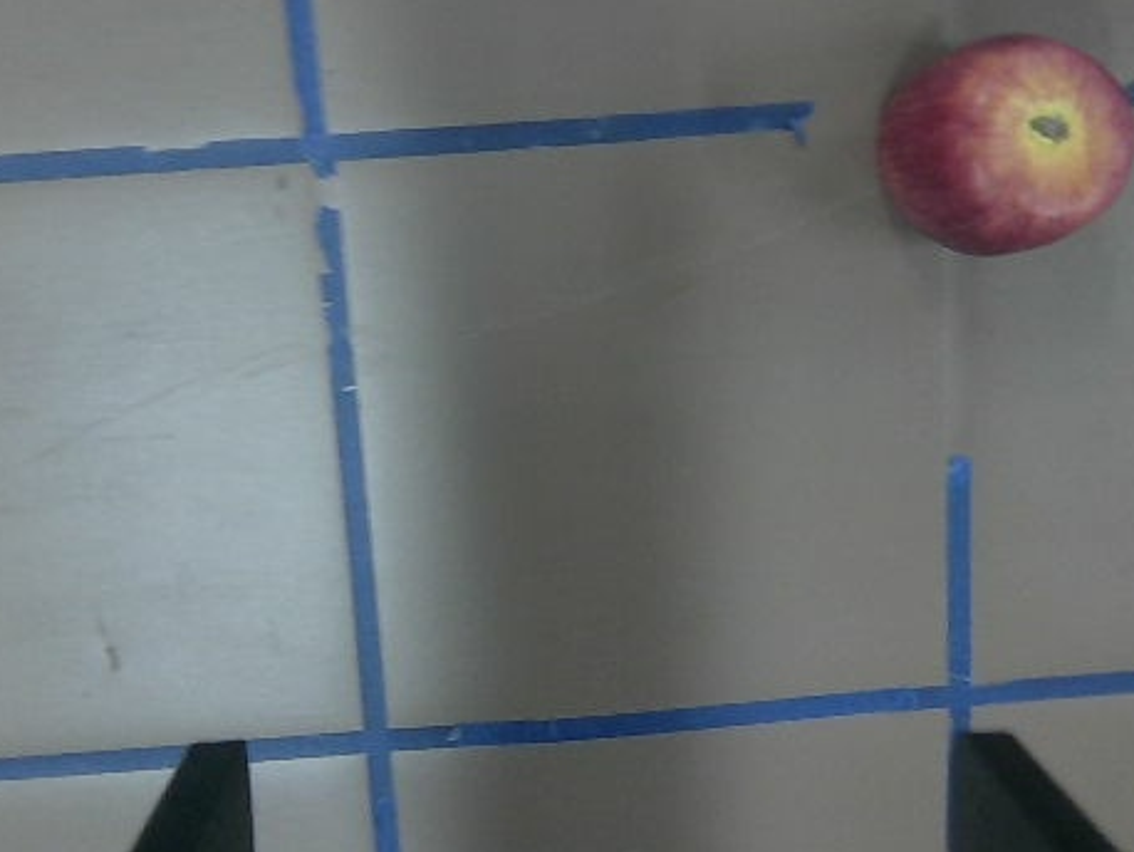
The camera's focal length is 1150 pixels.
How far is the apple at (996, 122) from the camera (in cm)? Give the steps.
Physical span ≈ 7.0 cm
Endpoints: (959, 48), (1054, 238)
Span in the image = √((1054 − 959)² + (238 − 48)²) = 212 px
Depth = focal length × physical span / span in the image = 1150 × 7.0 / 212 = 38.0 cm
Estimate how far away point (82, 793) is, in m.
0.467
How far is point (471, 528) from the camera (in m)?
0.452
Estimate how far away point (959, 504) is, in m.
0.457
